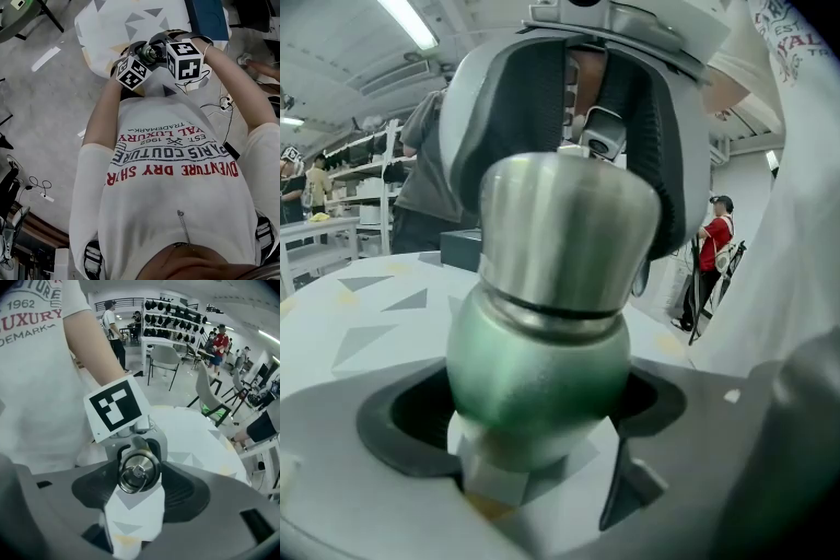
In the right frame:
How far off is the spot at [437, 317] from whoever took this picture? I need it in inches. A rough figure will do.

6

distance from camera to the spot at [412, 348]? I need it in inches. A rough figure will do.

4

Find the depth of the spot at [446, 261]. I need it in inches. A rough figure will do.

12

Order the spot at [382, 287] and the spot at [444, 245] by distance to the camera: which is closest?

spot at [382, 287]

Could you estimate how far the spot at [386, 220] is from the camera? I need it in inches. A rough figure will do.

50

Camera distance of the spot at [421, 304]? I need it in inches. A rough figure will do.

6

